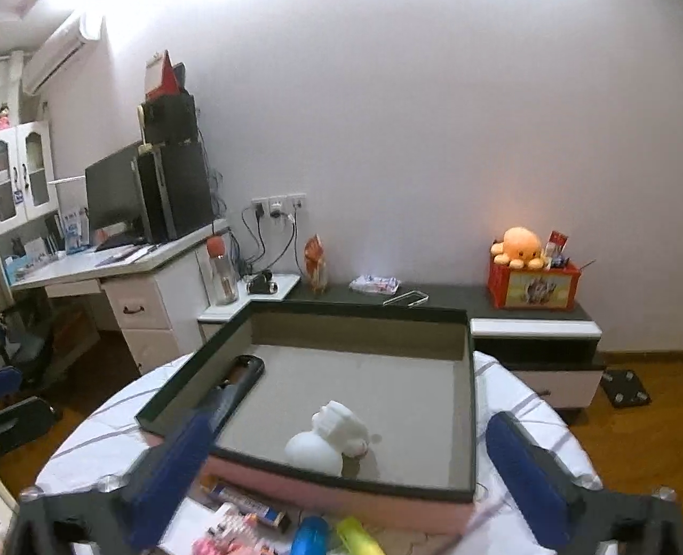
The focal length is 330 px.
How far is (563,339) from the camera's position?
0.89m

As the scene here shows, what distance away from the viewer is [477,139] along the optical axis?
1078 millimetres

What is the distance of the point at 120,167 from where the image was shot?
1.24m

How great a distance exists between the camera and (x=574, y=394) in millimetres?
925

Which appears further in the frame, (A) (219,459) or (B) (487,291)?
(B) (487,291)

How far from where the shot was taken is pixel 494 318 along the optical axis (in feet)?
3.33

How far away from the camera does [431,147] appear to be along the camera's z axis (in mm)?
1129

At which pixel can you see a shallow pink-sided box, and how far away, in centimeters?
[353,505], 17.7 centimeters

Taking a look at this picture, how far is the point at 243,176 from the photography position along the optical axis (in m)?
1.32

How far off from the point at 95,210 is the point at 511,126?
1941 mm

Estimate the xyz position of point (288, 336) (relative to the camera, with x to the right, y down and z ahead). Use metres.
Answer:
(-0.068, 0.075, 0.417)

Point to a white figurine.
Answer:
(332, 438)

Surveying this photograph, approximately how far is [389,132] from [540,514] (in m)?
1.25

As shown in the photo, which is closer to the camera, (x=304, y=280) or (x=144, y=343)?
(x=144, y=343)

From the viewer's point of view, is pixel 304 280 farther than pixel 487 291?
Yes

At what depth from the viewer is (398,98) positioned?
1083mm

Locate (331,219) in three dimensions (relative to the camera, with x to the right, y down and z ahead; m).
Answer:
(-0.042, -0.235, 1.320)

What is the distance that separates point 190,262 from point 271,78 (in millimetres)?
800

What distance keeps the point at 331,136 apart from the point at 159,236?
29.52 inches
